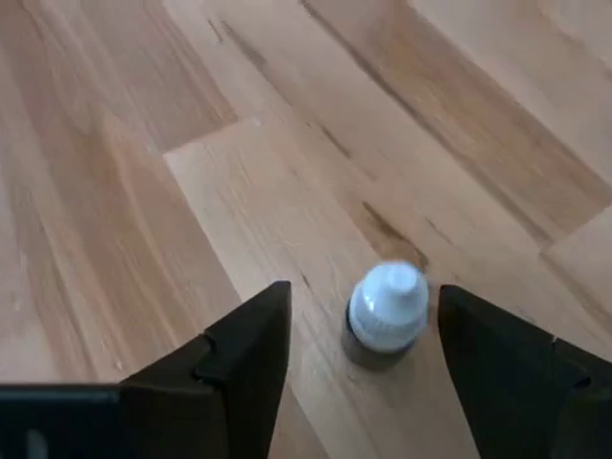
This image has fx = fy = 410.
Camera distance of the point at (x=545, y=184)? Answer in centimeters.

14.2 cm

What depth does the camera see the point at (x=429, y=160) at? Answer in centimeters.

14.9 cm

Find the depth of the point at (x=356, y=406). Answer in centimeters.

11.0 cm

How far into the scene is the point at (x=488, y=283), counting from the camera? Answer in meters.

0.125 m

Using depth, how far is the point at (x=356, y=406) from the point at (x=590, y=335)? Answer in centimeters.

7.3 cm

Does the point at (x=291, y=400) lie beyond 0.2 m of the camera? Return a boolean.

False

